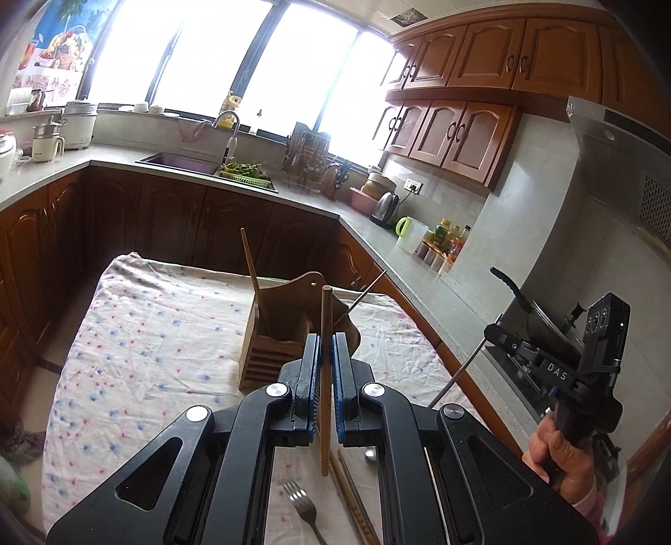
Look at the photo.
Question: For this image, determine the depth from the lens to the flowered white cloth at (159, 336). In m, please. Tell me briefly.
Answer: It's roughly 0.36 meters from the lens.

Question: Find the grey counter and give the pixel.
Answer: (378, 252)

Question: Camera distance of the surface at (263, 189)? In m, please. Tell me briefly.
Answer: The camera is 1.28 meters from the surface at (263, 189).

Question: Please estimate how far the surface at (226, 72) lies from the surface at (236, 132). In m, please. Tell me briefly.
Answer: Close to 0.60 meters.

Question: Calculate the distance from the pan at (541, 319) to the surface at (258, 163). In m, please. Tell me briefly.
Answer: Looks like 1.74 meters.

